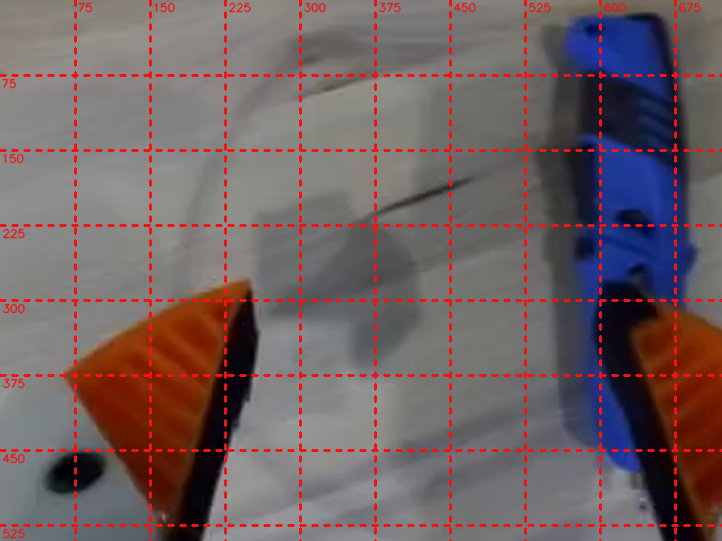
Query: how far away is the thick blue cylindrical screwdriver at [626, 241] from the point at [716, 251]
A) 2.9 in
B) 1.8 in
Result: A)
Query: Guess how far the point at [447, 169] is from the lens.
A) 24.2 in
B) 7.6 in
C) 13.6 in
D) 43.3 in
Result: C)
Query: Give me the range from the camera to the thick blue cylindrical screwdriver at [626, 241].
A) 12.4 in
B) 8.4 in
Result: A)
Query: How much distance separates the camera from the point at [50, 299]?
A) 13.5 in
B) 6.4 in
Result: A)
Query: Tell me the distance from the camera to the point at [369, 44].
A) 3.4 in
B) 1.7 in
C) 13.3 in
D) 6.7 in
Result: C)
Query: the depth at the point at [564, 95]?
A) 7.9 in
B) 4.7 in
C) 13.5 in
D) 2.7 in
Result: C)
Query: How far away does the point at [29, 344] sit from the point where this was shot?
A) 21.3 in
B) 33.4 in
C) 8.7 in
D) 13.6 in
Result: D)
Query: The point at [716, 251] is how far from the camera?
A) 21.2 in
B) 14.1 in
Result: B)
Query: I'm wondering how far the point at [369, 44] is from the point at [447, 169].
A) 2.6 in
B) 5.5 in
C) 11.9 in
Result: A)
